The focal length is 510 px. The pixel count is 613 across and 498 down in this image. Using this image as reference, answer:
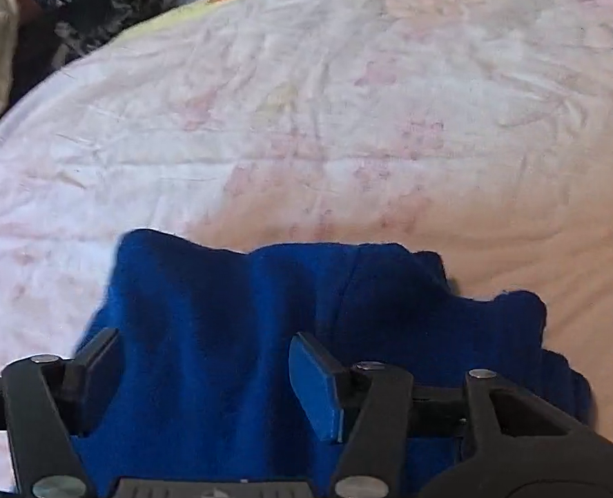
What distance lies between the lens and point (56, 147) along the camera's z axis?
1.441 feet

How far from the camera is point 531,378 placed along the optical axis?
0.143 metres

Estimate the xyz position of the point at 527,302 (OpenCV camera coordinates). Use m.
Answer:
(0.075, 0.018, 0.161)

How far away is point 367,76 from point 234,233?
0.122 meters

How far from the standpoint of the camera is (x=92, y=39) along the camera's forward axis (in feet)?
1.872

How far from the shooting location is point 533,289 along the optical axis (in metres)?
0.182

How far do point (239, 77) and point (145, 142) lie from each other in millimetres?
86

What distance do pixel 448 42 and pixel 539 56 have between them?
5.8 cm

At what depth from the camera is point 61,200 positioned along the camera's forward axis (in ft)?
1.248

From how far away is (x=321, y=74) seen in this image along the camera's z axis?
12.27 inches

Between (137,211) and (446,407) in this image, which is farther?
(137,211)

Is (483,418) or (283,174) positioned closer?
(483,418)

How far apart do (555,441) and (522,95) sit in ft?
0.663

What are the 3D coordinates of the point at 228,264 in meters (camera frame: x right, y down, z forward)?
(-0.033, 0.006, 0.215)

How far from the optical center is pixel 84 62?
53.5 cm

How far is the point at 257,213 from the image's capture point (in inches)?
10.66

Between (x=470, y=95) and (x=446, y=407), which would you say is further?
(x=470, y=95)

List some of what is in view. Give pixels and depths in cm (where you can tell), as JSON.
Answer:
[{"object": "blue garment", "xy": [254, 322]}, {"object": "pink bedspread", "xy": [426, 116], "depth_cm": 25.3}]
